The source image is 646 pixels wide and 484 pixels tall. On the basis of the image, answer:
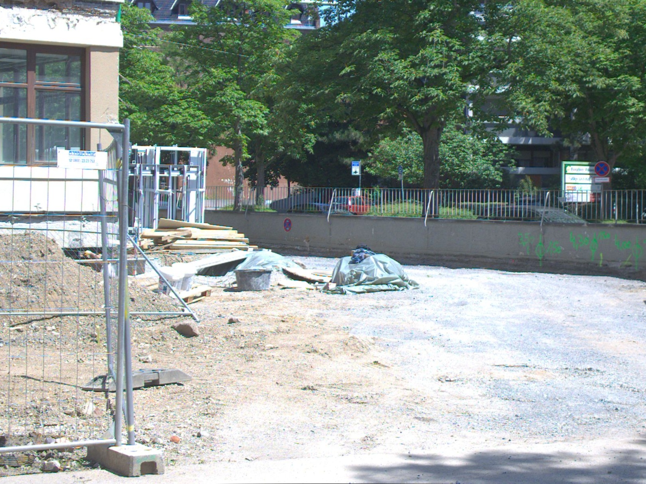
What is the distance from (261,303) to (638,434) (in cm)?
1154

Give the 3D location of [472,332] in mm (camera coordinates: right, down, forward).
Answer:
(1879, 1133, 17348)

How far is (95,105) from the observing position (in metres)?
29.4

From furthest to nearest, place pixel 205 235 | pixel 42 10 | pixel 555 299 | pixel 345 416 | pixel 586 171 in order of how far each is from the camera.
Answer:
1. pixel 586 171
2. pixel 205 235
3. pixel 42 10
4. pixel 555 299
5. pixel 345 416

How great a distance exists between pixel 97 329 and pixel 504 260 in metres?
18.3

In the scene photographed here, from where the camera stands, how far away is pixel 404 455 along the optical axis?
344 inches

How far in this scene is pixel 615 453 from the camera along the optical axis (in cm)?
893

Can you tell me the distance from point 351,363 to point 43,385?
134 inches

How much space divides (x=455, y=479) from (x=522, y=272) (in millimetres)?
21117

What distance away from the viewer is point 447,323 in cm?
1854

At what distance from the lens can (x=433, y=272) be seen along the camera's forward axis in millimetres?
30403

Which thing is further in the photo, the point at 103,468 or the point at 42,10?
the point at 42,10

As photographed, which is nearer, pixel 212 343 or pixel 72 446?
pixel 72 446

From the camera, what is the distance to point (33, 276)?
17.1 m

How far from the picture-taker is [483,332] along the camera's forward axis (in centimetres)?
1735

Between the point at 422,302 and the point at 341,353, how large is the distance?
743 cm

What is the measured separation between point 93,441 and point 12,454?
1340 millimetres

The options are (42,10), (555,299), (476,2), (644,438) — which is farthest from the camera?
(476,2)

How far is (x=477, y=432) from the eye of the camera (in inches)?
388

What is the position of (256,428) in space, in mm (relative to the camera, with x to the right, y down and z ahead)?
(-466, 1302, 9734)

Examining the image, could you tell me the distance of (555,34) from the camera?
121ft

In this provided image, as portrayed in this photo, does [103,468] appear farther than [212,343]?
No

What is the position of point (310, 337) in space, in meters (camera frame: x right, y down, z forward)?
(-0.15, 1.14, 16.59)
